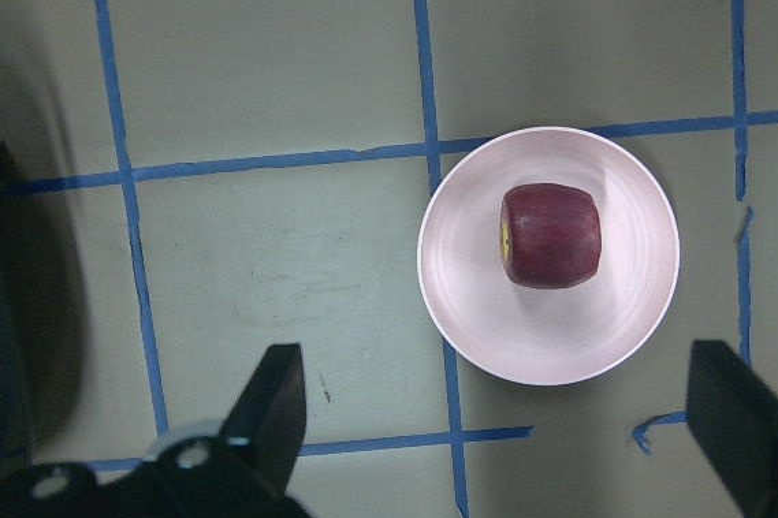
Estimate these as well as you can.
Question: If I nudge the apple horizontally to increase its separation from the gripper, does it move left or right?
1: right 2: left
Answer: 1

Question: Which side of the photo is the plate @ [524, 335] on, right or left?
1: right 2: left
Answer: 1

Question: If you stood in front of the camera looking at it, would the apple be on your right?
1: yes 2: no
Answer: 2

